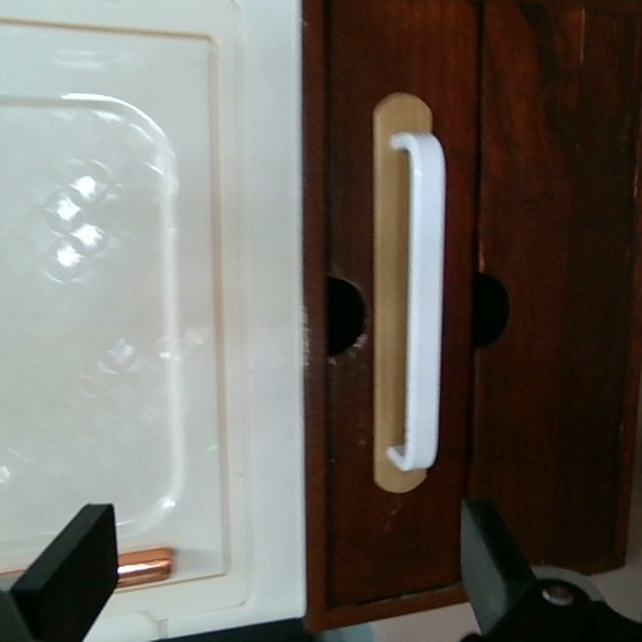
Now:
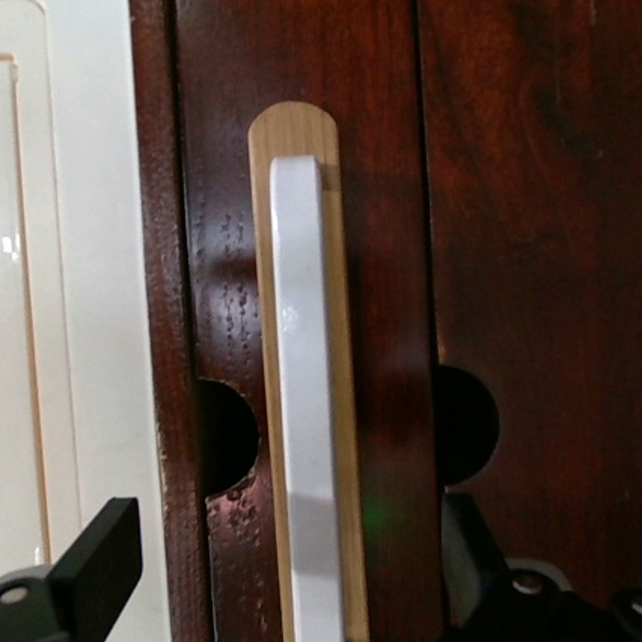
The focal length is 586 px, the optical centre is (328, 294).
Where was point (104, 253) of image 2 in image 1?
[271, 187]
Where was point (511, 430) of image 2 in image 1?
[516, 313]
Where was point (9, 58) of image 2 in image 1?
[208, 38]
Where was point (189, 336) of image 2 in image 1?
[326, 247]
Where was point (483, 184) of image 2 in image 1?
[513, 159]
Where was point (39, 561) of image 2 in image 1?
[210, 404]
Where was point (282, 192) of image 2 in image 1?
[421, 157]
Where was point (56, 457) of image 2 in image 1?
[227, 330]
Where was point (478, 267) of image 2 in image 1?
[506, 211]
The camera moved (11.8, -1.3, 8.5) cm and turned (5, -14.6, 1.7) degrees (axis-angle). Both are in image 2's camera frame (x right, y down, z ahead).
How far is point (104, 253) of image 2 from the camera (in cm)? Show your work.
Match in image 1: (271, 187)
Lens distortion: small
Corrected for the turn = (271, 187) rotated by (-5, 14.6, -1.7) degrees = (419, 238)
Disparity in x = 419 - 104 = 315 px
Pixels from centre = 419 - 328 = 91 px
Depth = (focal length × move right - pixels from centre × move ahead) / disparity = (586 × 11.8 - 91 × 8.5) / 315 = (6914.8 - 773.5) / 315 = 6141.3 / 315 = 19.5 cm
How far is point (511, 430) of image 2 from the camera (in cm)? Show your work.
Match in image 1: (516, 313)
Lens distortion: small
Corrected for the turn = (516, 313) rotated by (-5, 14.6, -1.7) degrees = (703, 362)
Disparity in x = 703 - 511 = 192 px
Pixels from centre = 703 - 328 = 375 px
Depth = (focal length × move right - pixels from centre × move ahead) / disparity = (586 × 11.8 - 375 × 8.5) / 192 = (6914.8 - 3187.5) / 192 = 3727.3 / 192 = 19.4 cm
